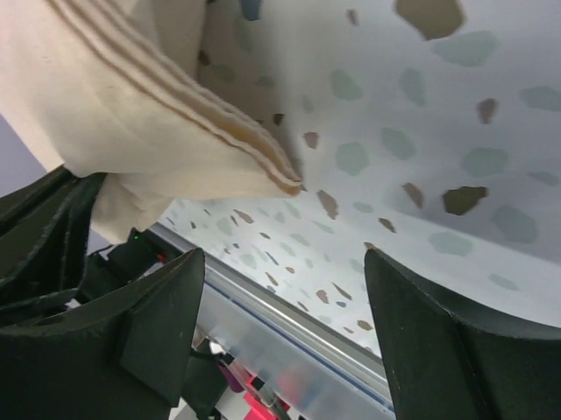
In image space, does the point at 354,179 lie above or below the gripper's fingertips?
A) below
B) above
B

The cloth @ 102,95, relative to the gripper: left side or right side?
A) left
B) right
A

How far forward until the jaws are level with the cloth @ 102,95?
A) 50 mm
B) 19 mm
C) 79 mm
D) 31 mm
D

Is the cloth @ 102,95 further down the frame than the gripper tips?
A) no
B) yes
A

